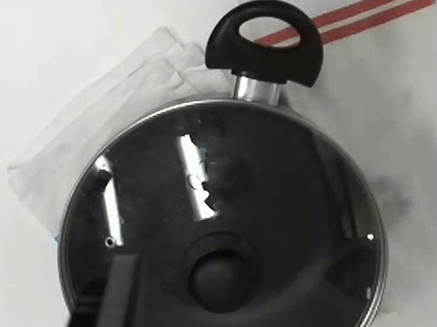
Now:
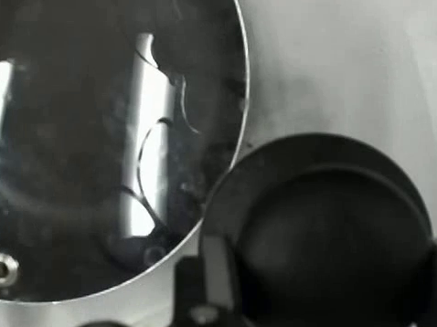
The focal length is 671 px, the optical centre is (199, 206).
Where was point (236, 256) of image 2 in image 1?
on the gripper
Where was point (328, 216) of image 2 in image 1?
moved
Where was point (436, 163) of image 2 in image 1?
out of view
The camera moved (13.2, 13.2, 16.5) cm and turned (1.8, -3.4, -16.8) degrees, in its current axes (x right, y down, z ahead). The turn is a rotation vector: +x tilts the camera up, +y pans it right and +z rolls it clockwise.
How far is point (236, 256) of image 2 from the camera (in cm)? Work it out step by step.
In image 1: it moves with the camera, so can't triangulate
Depth ~ 15.9 cm
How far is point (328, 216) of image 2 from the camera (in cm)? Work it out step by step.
In image 1: it moved, so can't triangulate
Depth ~ 16.5 cm
